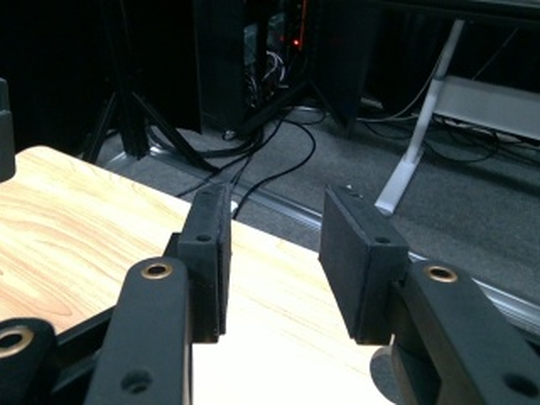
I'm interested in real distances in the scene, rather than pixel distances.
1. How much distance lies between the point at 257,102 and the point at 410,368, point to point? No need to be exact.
Approx. 1.7 m
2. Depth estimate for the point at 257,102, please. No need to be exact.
Approx. 1.7 m
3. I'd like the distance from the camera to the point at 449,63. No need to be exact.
Approx. 1.3 m
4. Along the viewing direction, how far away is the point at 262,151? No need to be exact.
Approx. 1.6 m
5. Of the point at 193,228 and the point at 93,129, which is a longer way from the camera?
The point at 93,129
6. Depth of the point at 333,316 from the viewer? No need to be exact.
Approx. 0.3 m
